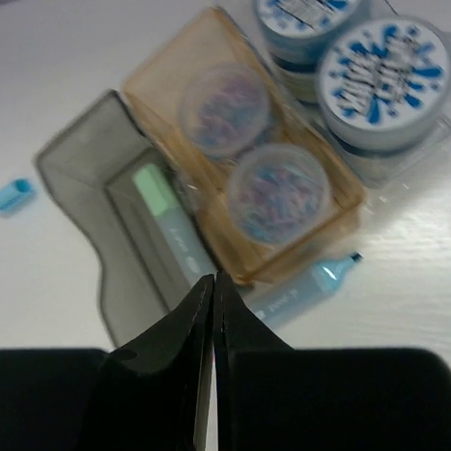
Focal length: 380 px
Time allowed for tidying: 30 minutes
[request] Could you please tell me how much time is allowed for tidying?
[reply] The time allowed for tidying is 30 minutes.
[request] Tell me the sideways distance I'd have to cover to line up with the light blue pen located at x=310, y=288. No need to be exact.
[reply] Maybe 6 centimetres to the right.
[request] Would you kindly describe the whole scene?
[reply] A grey translucent tray and a tan translucent tray sit on a white surface, holding a marker and two small clear round containers of colourful little items. Nearby are round tubs with blue and white lids, an uncapped blue marker and a small blue cap. The dark gripper fingers reach in from the bottom of the view.
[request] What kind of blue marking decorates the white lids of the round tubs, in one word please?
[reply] Splatter
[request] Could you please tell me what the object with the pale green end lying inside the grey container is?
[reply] It looks like a highlighter or marker pen with a pale green cap.
